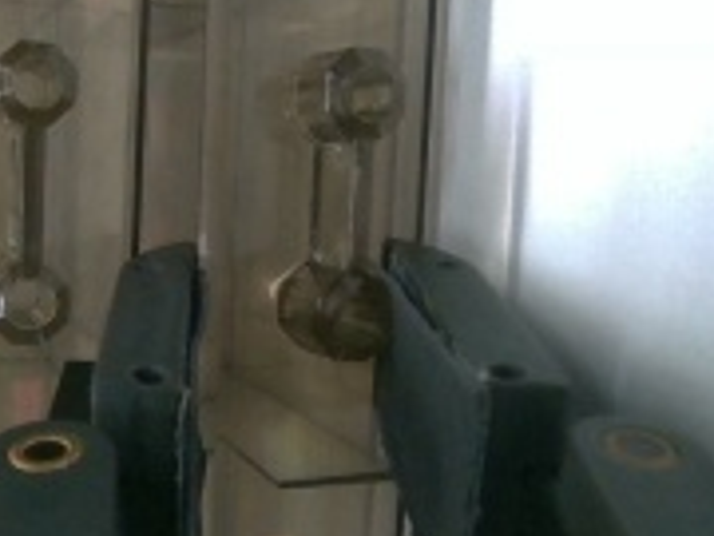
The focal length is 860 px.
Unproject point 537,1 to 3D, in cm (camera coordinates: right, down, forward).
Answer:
(2.0, -3.0, 10.3)

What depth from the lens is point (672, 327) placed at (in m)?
0.088

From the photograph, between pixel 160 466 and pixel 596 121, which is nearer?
pixel 160 466

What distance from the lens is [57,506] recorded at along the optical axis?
0.188 ft

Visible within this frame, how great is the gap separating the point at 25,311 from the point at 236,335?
0.085 feet

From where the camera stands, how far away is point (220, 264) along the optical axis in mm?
95

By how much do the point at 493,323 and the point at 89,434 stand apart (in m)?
0.037

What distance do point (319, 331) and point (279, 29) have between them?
0.113 ft

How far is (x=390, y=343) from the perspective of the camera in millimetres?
90

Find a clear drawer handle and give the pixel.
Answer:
(335, 212)

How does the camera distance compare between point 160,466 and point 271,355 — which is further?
point 271,355

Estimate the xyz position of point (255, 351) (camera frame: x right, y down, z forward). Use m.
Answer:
(-0.012, 0.009, 0.096)

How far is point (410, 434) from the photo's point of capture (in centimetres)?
8.4

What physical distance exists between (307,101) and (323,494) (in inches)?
1.77

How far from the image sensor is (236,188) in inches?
3.79

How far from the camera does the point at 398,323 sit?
8.8 centimetres

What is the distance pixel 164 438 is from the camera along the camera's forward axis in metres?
0.068
